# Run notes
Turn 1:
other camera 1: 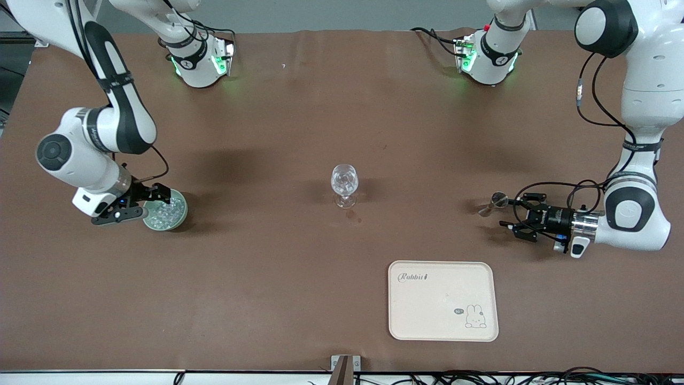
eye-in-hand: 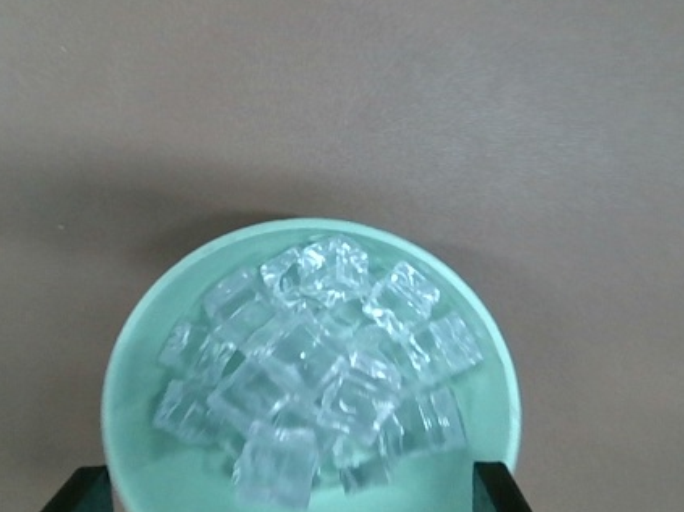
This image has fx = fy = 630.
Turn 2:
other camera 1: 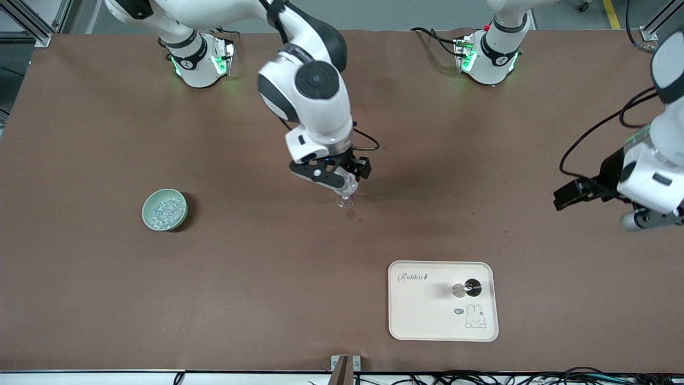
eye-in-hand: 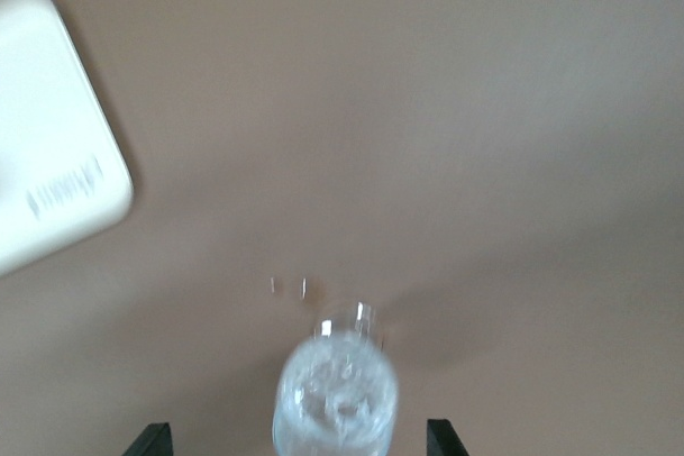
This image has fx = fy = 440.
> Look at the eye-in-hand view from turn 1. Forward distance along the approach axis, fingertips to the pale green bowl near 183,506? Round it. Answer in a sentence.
Moving straight along its axis, the tool tip reaches the level of the pale green bowl near 183,506 after 0.05 m.
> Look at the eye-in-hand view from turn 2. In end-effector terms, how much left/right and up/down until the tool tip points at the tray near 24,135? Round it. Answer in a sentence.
Centering the claw on the tray near 24,135 means moving it 0.29 m left and 0.16 m up.
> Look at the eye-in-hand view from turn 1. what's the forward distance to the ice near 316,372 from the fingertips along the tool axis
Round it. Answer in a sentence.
Along where the gripper points, the separation between its tips and the ice near 316,372 is 0.06 m.
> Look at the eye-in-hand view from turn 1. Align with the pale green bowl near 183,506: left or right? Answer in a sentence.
Aligning the TCP with the pale green bowl near 183,506 requires a shift to the left.
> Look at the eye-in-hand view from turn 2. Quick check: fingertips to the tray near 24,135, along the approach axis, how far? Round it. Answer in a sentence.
The remaining forward travel before the fingers are even with the tray near 24,135 is 0.28 m.
